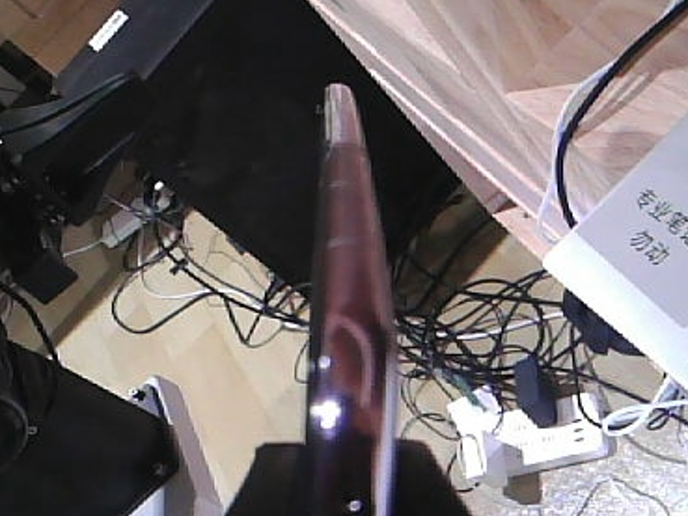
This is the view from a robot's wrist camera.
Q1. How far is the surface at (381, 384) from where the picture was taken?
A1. 3.8 in

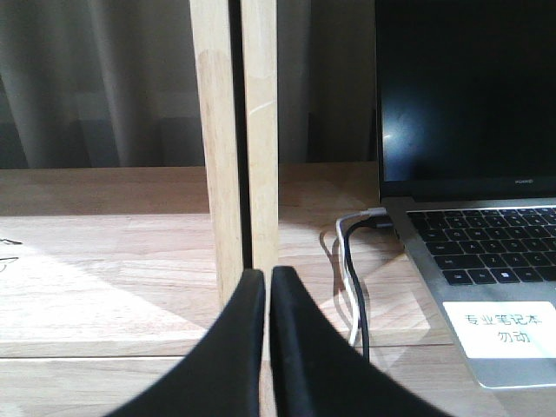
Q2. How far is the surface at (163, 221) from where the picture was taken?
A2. 17.8 in

